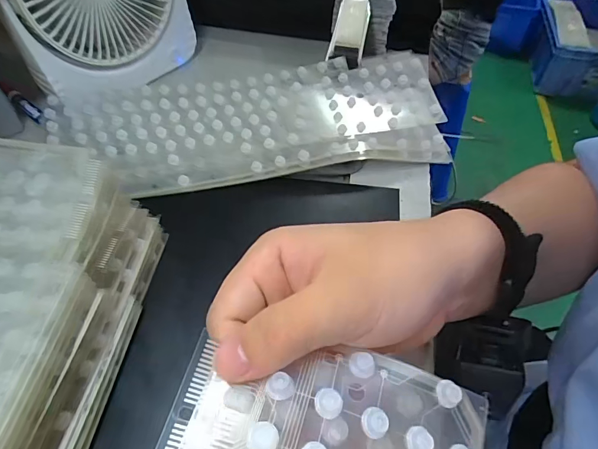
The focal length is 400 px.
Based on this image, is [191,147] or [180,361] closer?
[180,361]

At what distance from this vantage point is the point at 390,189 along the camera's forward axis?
1.308ft

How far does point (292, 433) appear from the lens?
143 mm

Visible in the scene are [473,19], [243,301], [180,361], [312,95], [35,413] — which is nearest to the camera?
[243,301]

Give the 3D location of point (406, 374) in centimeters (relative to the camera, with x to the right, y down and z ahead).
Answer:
(4.4, 6.1, 16.2)

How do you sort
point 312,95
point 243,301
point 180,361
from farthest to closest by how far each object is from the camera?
point 312,95 → point 180,361 → point 243,301

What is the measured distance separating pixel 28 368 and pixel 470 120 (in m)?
2.26

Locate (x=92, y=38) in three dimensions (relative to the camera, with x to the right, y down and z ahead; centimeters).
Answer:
(-22.4, -20.2, 43.3)

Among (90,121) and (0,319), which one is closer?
(0,319)

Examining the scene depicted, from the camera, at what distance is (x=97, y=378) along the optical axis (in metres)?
0.26

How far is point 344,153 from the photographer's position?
1.280 feet

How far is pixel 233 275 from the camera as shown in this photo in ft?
0.56

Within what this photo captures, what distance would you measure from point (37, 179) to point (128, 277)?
93mm

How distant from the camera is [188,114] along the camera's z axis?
0.42 m

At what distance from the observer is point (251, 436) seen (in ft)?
0.45

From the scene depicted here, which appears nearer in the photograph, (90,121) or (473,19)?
(90,121)

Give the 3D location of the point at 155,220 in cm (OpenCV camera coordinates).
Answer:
(-12.3, -0.3, 34.2)

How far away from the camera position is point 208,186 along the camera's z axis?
1.282ft

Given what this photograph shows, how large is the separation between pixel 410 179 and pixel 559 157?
6.369 feet

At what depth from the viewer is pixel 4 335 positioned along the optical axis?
0.22m

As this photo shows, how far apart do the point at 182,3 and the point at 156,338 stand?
1.348 ft

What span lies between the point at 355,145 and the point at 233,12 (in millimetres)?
327

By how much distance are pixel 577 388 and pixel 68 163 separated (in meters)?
0.35
